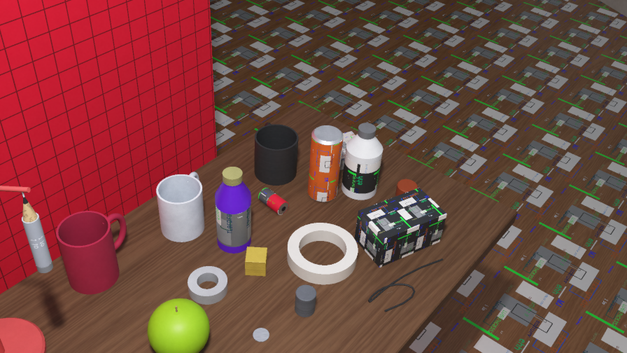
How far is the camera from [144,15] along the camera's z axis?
4.309 feet

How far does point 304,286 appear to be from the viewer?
3.136 feet

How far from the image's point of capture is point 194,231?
41.69 inches

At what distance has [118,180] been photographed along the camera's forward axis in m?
1.47

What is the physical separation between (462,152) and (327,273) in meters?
1.67

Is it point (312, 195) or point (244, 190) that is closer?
point (244, 190)

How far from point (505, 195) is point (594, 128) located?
656 mm

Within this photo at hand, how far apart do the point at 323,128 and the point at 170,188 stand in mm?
271

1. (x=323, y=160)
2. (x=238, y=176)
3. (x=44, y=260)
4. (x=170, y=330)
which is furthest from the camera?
(x=323, y=160)

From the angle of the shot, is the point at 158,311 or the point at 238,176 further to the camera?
the point at 238,176

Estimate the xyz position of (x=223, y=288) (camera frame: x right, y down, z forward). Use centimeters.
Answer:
(-13.3, 16.6, 96.8)

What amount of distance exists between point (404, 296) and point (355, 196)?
0.746 ft

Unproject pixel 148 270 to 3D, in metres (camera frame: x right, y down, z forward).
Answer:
(-0.256, 0.145, 1.011)

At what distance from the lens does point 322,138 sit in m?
1.07

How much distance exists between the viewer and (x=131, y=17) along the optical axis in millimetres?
1291

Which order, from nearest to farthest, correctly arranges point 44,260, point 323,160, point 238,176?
point 44,260, point 238,176, point 323,160

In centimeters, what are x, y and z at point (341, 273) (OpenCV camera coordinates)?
(4.4, 14.9, 100.7)

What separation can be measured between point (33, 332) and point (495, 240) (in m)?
0.74

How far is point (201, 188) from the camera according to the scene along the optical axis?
1.04 m

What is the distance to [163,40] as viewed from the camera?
1385 millimetres

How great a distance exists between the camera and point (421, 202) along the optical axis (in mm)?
1071

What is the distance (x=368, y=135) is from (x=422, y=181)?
18.0 cm
